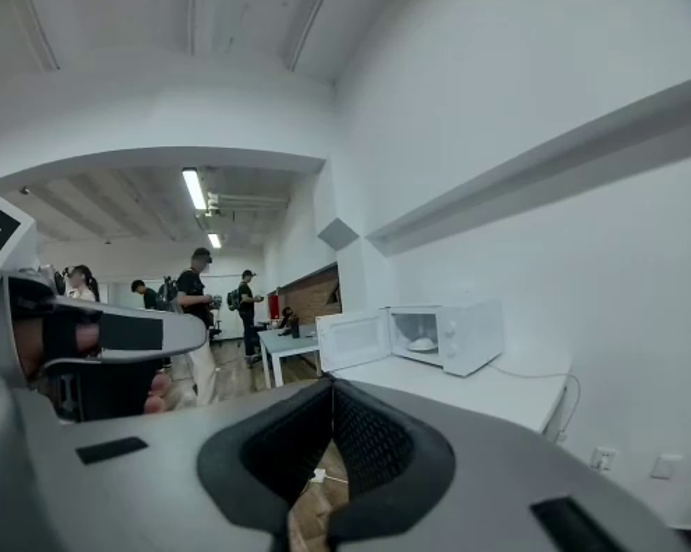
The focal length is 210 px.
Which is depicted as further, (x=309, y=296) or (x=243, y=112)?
(x=309, y=296)

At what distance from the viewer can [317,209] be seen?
1.667m

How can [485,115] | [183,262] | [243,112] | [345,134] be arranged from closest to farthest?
[485,115] < [243,112] < [345,134] < [183,262]

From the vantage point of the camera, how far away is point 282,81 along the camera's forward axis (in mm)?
1404

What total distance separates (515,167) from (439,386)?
84.4 centimetres

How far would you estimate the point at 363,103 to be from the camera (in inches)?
50.52

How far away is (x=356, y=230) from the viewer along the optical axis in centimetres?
140.6

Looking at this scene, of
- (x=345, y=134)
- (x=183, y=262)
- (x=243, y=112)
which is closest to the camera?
(x=243, y=112)

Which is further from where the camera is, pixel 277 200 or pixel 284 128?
pixel 277 200

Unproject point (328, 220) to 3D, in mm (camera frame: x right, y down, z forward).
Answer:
(-120, -397, 1480)

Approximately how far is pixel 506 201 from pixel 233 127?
1706 mm

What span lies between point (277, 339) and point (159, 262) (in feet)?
17.059

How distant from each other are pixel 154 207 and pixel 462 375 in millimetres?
5469

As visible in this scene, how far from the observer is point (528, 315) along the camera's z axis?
0.682 meters

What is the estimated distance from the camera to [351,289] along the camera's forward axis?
1.567 meters

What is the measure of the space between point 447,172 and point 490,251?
0.396 m

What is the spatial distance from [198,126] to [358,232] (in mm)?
1364

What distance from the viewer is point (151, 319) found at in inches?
3.86

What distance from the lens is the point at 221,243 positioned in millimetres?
5111

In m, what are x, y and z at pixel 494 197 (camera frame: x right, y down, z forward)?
(0.650, -0.340, 0.777)

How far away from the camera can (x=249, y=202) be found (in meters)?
3.214

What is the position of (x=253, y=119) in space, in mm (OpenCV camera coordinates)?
(-678, -1168, 1269)

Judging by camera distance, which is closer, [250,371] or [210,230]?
[250,371]
